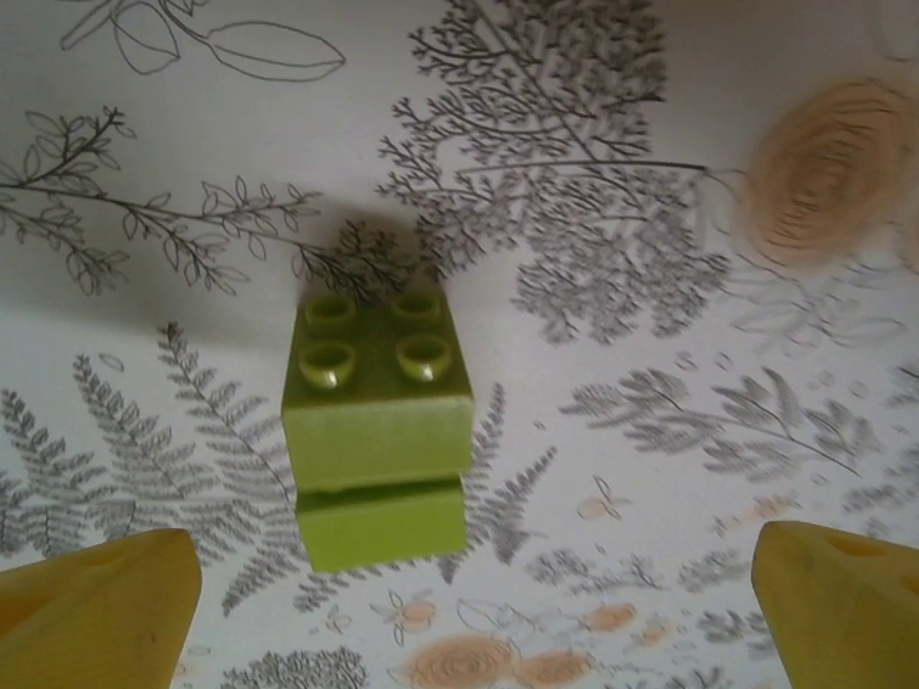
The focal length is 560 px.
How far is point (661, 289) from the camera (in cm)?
12.5
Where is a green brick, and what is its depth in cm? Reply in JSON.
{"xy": [359, 527], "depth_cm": 10.6}
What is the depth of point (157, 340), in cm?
11.3
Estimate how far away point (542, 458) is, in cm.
15.0
